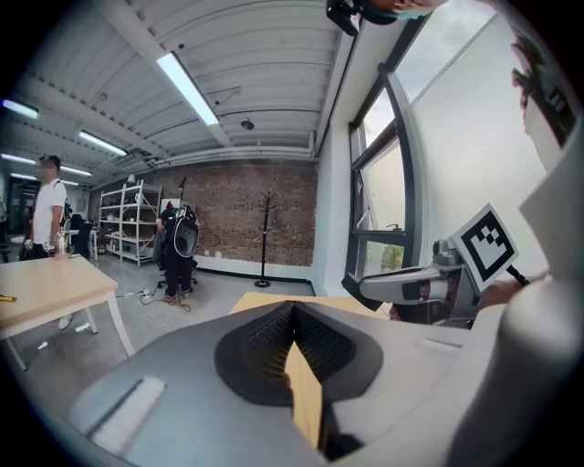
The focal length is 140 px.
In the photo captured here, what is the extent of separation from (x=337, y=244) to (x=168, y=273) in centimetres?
208.9

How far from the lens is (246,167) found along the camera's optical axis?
2715 mm

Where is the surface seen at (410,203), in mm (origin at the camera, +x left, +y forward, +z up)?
(-696, 660, 182)

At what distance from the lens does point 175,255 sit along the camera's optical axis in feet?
4.400

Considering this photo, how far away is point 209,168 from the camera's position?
272.1cm

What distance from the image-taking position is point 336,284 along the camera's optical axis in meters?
1.613

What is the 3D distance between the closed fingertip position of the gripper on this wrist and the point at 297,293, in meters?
2.424

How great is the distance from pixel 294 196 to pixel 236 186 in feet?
4.091

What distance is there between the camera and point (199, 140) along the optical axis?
2.352 meters

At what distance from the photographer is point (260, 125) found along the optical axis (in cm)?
207.7

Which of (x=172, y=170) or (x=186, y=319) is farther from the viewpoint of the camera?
(x=172, y=170)

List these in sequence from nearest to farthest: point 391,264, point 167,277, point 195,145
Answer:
point 391,264 < point 167,277 < point 195,145

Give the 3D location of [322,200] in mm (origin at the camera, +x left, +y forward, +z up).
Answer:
(-484, 2152, 554)

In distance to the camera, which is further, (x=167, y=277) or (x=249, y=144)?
(x=249, y=144)

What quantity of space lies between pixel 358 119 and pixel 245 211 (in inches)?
98.32

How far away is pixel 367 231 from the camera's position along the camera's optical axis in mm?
1261

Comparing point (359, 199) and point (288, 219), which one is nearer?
point (359, 199)

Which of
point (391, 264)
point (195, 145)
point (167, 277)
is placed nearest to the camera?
point (391, 264)

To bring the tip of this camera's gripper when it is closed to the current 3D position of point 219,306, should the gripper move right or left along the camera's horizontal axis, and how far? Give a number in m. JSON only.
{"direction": "left", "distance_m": 0.988}

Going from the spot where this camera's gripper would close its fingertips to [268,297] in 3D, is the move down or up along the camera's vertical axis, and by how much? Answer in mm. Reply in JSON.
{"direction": "down", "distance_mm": 266}

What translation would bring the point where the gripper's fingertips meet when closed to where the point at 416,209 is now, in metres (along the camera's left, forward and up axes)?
(-0.693, 0.508, 0.196)

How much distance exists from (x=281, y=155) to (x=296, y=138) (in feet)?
1.570

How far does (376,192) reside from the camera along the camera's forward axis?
1.343 metres

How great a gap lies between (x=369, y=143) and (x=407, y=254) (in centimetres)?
149.1

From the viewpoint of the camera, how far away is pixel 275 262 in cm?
279.1

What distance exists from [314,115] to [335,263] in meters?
2.255

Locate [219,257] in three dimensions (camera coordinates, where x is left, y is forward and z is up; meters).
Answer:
(1.593, 2.786, -0.507)
